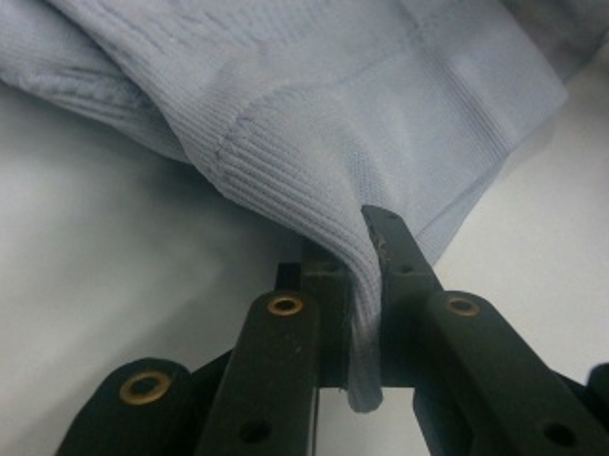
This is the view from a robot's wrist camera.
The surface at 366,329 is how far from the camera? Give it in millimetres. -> Its depth is about 83 millimetres.
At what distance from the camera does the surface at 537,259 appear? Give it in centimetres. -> Estimated at 15 centimetres.
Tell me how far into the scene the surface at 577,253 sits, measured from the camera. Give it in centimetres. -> 16 centimetres from the camera.
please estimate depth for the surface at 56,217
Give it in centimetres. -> The camera is 12 centimetres from the surface at 56,217.
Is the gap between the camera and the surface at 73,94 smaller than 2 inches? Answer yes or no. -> no
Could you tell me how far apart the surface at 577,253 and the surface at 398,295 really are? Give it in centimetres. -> Just about 12 centimetres.
